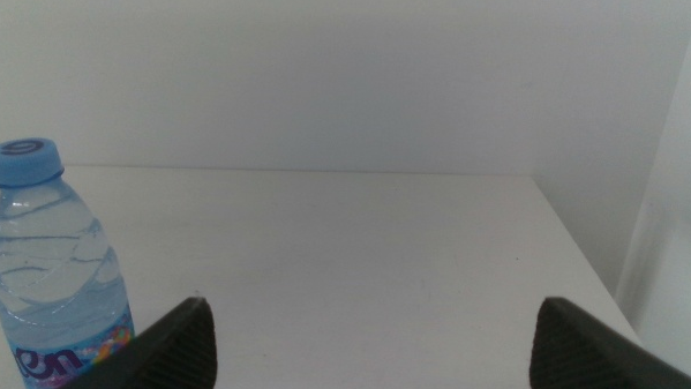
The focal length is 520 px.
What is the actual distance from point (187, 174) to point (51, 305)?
37.4 centimetres

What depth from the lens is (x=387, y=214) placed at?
1.815ft

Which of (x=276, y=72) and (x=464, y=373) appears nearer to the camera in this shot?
(x=464, y=373)

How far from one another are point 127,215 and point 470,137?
39.6 cm

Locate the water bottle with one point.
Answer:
(53,267)

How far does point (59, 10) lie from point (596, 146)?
24.96 inches

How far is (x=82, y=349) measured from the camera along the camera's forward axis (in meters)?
0.283

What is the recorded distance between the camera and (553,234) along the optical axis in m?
0.523

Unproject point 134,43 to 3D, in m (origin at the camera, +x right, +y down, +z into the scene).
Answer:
(-0.236, -0.169, 0.585)

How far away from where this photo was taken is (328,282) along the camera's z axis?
43.8 centimetres

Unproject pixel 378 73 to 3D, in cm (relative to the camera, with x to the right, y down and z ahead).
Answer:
(3.8, -13.8, 59.7)

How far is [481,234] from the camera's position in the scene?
51.7cm

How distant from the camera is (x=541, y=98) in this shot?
1.994 ft

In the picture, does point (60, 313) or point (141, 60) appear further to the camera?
point (141, 60)

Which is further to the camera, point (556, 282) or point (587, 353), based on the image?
point (556, 282)

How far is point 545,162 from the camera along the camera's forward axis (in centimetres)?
64.3

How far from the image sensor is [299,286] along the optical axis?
0.431 m

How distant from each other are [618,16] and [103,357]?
1.909ft
